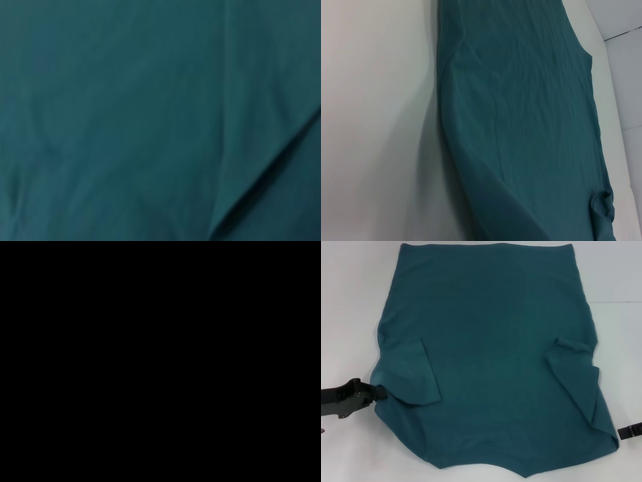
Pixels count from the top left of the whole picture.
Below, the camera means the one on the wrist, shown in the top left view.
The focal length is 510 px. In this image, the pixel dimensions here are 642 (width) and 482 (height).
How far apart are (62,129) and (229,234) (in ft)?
0.427

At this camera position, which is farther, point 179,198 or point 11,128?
point 11,128

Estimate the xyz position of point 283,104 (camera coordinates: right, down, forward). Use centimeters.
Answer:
(5.9, -0.7, 24.6)

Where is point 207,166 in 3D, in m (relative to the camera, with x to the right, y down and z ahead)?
(0.024, 0.023, 0.260)

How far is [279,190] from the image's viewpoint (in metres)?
0.239

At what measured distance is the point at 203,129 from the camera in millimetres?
267

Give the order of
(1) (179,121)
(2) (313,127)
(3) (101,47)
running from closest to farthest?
1. (2) (313,127)
2. (1) (179,121)
3. (3) (101,47)

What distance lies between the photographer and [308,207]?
9.19 inches

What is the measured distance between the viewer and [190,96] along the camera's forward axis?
278 mm

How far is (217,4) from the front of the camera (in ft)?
0.935

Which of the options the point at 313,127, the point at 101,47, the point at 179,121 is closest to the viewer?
the point at 313,127

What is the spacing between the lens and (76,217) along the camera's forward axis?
291 millimetres

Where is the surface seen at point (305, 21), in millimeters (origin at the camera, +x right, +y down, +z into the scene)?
(70, -48, 252)

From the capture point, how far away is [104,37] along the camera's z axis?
1.070 feet

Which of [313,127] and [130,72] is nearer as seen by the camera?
[313,127]

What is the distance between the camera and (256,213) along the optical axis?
24.1 centimetres

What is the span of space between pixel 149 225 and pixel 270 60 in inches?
4.09

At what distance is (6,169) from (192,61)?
148 mm

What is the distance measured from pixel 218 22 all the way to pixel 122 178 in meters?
0.100

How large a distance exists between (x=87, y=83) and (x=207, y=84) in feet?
0.279

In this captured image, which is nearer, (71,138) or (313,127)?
(313,127)

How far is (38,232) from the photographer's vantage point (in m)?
0.304
